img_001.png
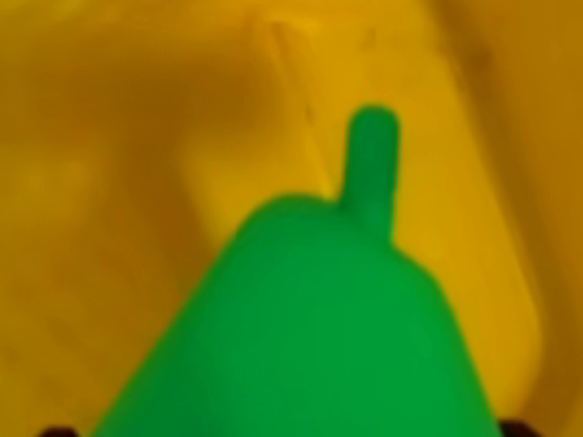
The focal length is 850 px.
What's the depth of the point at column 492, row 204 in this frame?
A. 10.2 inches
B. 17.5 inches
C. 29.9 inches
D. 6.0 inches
A.
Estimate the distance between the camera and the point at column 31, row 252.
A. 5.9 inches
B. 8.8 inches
B.
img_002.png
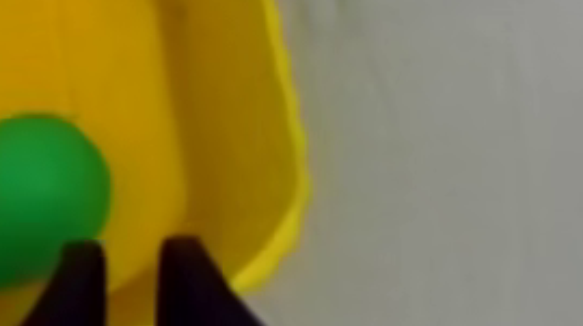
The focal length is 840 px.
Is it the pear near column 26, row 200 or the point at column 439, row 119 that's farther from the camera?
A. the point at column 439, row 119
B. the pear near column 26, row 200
A.
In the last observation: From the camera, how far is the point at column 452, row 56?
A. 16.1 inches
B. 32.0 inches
A.
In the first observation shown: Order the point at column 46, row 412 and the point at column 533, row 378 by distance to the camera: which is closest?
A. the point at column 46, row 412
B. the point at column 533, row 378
A.
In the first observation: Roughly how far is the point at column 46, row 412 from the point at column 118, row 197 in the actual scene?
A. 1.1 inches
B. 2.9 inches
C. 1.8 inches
B.
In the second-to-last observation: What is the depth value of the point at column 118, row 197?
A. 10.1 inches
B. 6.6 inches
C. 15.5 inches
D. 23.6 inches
A.
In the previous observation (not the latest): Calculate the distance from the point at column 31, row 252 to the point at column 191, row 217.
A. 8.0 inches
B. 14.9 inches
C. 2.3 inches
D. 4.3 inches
C.
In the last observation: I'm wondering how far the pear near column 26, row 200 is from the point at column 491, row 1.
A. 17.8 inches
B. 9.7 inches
B.
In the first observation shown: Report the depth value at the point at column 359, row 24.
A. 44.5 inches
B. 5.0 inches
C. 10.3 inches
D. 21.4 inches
C.
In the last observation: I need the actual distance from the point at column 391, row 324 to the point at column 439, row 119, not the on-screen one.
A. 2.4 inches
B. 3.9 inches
B.
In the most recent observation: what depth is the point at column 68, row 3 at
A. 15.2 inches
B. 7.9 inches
A.
